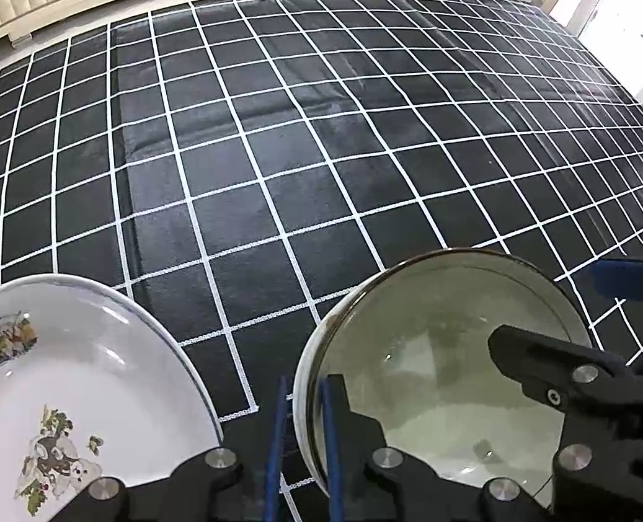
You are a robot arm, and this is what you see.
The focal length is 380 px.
Estimate depth: pixel (274,186). [cm]
Around 25.2 cm.
Which one is deeper in the image, pixel (23,254) or pixel (565,143)?
That would be pixel (565,143).
Guess how far pixel (563,315) is from the lens. [cm]
I'd say 12.2 cm.
For this image, is pixel (253,53) less than 19 cm away from the camera?
Nope
Who's closer to the camera, pixel (101,242) or pixel (36,369)?
Looks like pixel (36,369).
Using depth, how far is pixel (23,254) from pixel (565,143)? [cm]
About 50.8 cm apart.
